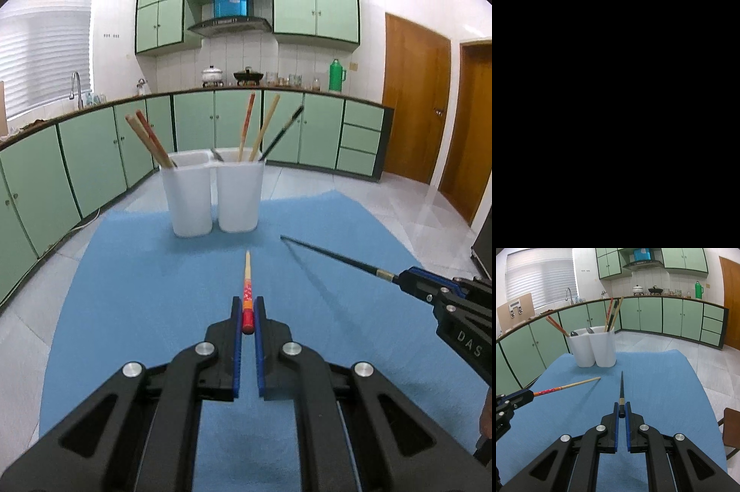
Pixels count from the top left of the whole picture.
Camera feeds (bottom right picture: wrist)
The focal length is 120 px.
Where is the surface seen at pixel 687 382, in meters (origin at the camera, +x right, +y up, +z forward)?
(0.182, -0.031, 0.263)

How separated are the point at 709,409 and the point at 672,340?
1844 mm

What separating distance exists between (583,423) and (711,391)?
42.49 inches

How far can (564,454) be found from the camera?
4.7cm

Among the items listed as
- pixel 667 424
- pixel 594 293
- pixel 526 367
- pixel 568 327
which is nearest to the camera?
pixel 667 424

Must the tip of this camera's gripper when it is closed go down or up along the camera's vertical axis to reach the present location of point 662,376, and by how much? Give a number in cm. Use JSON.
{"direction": "up", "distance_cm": 2.5}

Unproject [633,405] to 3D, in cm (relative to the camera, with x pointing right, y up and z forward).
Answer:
(3.3, -7.4, 23.1)

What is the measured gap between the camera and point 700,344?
1583 mm

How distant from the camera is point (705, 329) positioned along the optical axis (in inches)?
54.74

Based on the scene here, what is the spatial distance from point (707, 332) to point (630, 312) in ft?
4.872

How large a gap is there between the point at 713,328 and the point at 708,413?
1.904m

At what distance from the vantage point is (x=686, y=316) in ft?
4.917

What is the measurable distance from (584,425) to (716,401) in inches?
40.64

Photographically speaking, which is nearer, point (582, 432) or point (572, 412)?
point (582, 432)

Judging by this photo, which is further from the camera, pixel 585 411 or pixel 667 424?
pixel 585 411

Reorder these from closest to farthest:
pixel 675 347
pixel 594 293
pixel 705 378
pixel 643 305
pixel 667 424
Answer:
pixel 667 424 < pixel 705 378 < pixel 675 347 < pixel 643 305 < pixel 594 293

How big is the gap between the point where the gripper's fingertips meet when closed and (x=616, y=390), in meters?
0.150

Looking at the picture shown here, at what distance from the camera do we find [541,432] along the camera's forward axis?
0.188 metres

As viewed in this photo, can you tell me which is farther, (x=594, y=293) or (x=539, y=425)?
(x=594, y=293)

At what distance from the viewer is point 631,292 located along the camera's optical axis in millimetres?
2278

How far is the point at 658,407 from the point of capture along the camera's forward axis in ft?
0.716

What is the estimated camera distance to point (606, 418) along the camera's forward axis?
90 mm

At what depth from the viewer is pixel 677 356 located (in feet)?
1.227

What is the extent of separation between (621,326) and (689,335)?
1.434 m

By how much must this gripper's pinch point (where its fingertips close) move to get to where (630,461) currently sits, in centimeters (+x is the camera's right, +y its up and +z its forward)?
(1.4, -9.9, 1.0)

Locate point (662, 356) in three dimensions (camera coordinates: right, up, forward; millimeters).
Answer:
(155, 47, 383)

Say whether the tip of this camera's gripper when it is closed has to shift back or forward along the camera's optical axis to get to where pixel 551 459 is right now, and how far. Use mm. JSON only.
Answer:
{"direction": "back", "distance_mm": 83}
